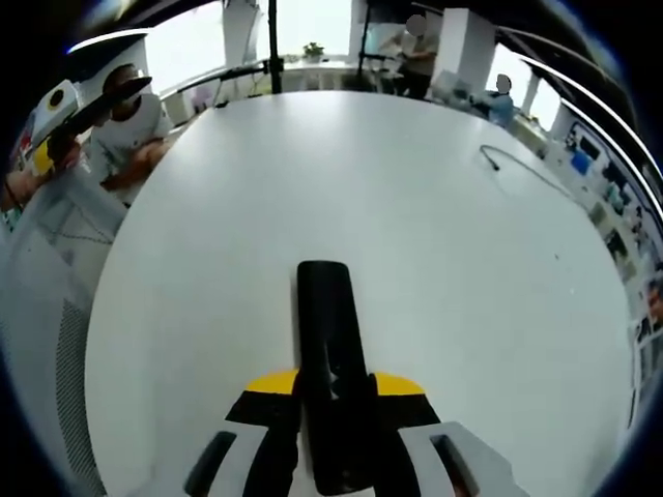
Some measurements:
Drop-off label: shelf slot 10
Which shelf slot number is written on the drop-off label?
The label says shelf slot 10.
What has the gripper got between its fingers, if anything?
A long black object
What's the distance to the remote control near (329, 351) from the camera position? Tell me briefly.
Roughly 113 mm from the viewpoint.
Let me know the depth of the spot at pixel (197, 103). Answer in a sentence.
It's roughly 2667 mm from the lens.
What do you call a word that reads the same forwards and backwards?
A palindrome
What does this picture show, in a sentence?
It shows a fisheye view from a gripper over a white table in a busy, bright workspace with people in the background.
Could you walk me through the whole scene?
A wide, fisheye view looks across a large white table in a bright room with windows along the back. A gripper with yellow and black parts reaches in from the bottom edge. A few people are around the far side and left of the table, and there is a cable lying on the right side of the tabletop.
